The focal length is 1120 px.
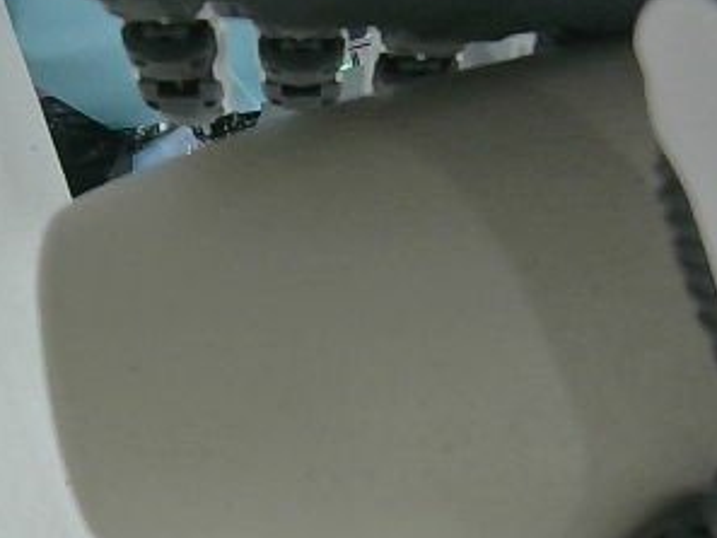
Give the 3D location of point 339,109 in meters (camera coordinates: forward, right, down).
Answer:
(0.138, -0.002, -0.020)

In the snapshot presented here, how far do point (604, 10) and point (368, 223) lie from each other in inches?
1.34

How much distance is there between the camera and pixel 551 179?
121 mm

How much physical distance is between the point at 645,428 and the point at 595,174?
0.027 m

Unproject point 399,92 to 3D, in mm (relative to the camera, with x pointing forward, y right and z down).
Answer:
(136, 5, -21)

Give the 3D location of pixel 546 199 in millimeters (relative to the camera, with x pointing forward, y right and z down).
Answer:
(121, 20, -7)

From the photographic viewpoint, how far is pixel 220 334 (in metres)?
0.128

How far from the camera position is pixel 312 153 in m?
0.133

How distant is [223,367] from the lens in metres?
0.128

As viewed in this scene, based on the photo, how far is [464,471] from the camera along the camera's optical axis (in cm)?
12.7

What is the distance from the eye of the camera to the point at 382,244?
124mm

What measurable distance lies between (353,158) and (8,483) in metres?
0.311

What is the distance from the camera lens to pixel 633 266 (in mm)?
117

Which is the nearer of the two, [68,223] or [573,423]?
[573,423]

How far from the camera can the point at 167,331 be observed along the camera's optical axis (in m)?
0.130

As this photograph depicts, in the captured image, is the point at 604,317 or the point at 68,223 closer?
the point at 604,317

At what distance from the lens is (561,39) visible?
130 millimetres

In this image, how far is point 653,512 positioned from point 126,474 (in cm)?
6.5

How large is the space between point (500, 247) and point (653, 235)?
1.6 centimetres
